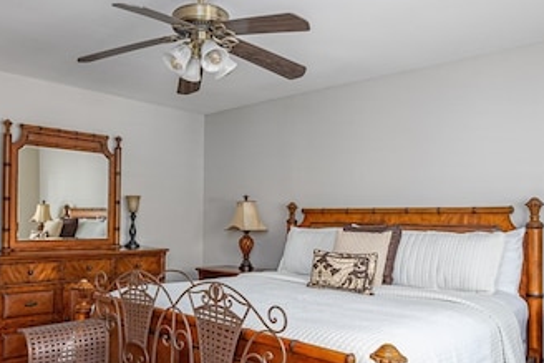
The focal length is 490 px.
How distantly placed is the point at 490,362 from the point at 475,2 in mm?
1904

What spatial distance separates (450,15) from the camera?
307 cm

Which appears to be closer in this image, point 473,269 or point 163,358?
point 163,358

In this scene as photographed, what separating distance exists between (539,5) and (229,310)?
2.42 meters

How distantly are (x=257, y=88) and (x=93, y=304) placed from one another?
2595 millimetres

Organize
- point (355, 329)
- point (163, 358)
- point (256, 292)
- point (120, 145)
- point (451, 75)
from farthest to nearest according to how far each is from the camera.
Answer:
point (120, 145), point (451, 75), point (256, 292), point (163, 358), point (355, 329)

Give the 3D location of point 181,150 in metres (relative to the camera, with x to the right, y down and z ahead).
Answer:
(-1.02, -0.34, 5.44)

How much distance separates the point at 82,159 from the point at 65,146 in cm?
20

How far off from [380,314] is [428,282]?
108cm

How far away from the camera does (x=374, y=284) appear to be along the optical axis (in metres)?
3.23

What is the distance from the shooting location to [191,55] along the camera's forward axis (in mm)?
2377

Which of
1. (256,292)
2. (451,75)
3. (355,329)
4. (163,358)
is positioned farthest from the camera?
(451,75)

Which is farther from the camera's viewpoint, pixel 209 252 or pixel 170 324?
pixel 209 252

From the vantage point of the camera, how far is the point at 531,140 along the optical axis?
3.55 meters

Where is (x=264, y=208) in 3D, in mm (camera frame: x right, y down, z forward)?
(-93, 278, 5029)

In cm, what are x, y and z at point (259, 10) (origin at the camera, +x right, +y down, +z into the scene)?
(-8, -95, 284)

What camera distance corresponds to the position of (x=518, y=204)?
3561 millimetres

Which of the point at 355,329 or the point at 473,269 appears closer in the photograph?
the point at 355,329

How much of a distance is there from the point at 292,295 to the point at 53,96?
2906 millimetres

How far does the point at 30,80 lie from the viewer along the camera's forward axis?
13.6ft

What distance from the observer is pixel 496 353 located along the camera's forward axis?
2.55 m

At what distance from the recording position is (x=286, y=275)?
3.78 meters

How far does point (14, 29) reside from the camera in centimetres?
307
